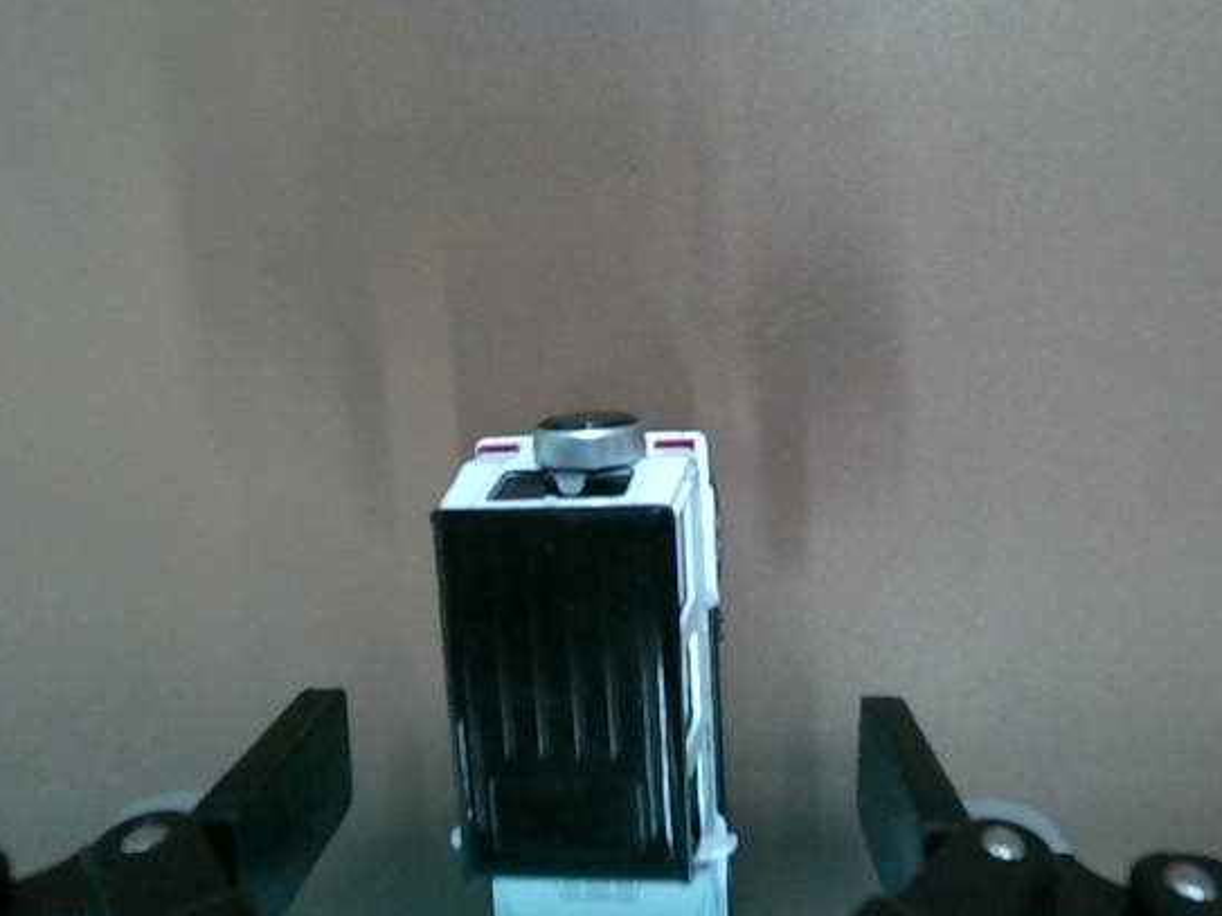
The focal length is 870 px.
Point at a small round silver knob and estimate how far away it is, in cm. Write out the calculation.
Pixel: (590, 446)
Endpoints: (534, 442), (644, 442)
Span in the image = 644 - 534 = 110 px
Real span ≈ 1.8 cm
Distance from the camera = focal length * real span / span in the image = 870 * 1.8 / 110 = 14.2 cm
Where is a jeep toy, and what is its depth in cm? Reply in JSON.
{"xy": [586, 665], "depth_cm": 13.5}
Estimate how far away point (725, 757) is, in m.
0.202
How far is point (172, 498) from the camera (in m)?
0.206
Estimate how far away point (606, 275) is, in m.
0.190
